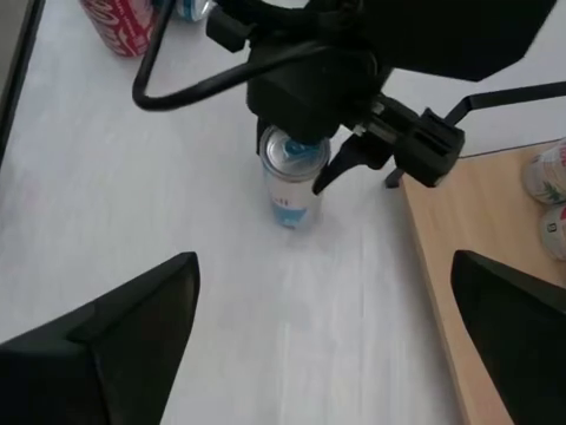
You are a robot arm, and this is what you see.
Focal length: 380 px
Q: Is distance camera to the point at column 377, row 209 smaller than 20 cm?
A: no
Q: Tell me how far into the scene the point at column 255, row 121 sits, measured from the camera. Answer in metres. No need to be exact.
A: Maybe 0.43 m.
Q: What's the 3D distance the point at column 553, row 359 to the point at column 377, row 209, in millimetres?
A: Roughly 354 mm.
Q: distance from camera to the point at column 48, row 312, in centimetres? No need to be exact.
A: Somewhere near 38 cm.
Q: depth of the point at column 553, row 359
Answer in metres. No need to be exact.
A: Around 0.07 m.
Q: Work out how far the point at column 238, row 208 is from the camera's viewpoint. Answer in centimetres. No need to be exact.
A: Estimated at 41 cm.
